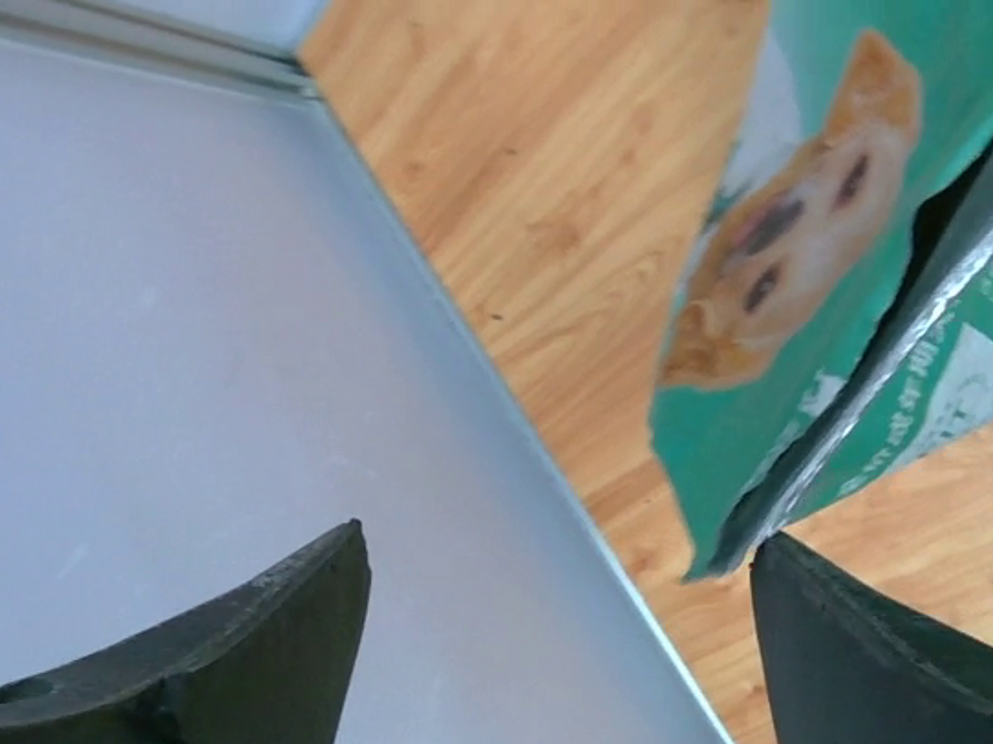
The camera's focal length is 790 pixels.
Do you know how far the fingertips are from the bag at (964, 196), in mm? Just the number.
94
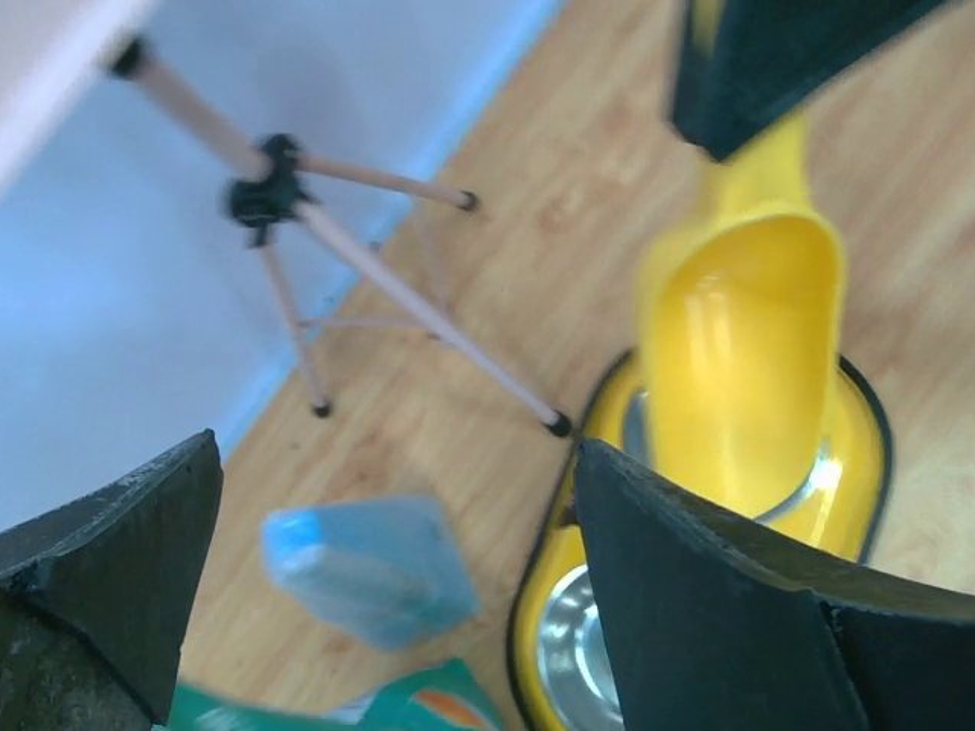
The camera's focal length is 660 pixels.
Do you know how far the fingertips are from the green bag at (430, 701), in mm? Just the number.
306
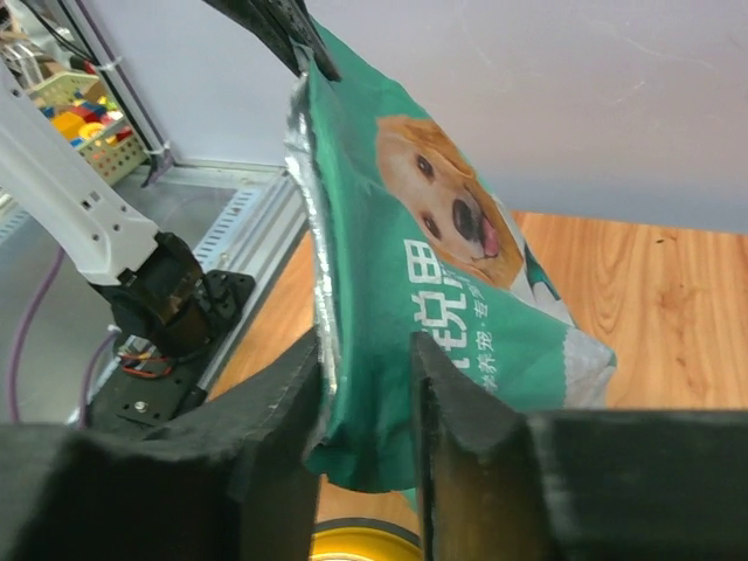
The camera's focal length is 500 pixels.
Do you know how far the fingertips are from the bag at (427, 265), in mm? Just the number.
34
